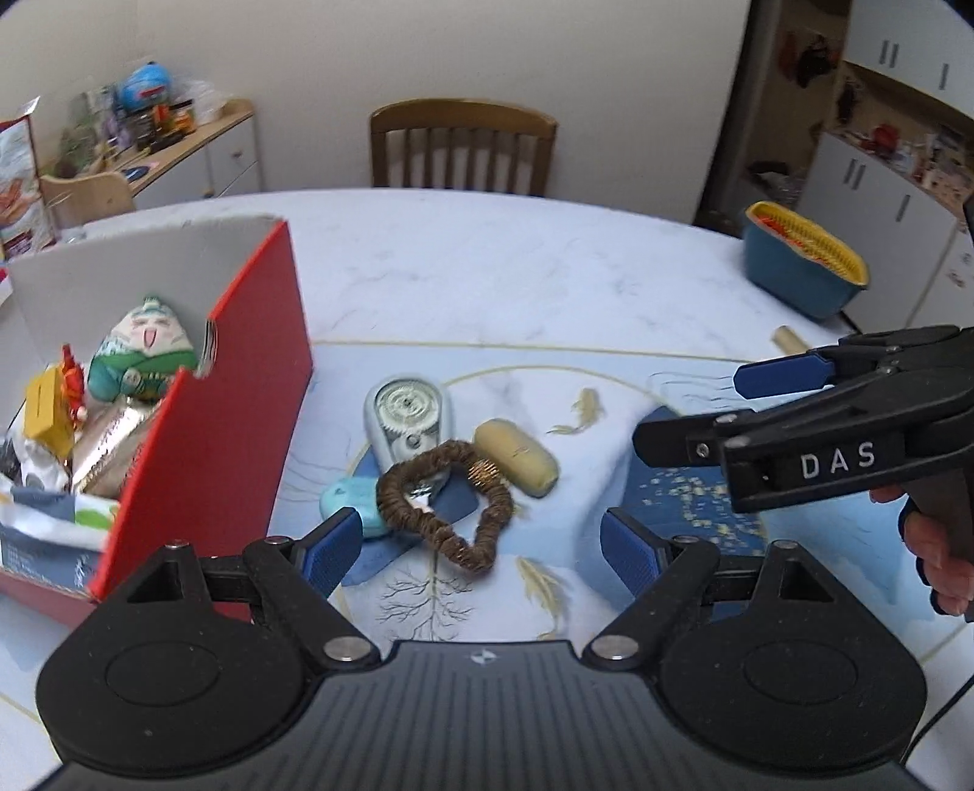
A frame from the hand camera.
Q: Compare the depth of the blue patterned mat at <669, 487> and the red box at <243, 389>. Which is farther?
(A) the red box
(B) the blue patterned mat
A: B
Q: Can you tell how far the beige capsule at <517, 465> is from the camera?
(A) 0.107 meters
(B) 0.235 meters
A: B
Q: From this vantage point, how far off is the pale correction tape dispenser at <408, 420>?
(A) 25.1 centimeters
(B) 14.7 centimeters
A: A
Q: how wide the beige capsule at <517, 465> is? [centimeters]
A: 2.6 centimeters.
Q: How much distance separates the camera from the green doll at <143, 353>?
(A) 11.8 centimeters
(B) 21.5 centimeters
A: B
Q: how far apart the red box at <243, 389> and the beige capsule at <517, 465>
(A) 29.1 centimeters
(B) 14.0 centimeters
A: B
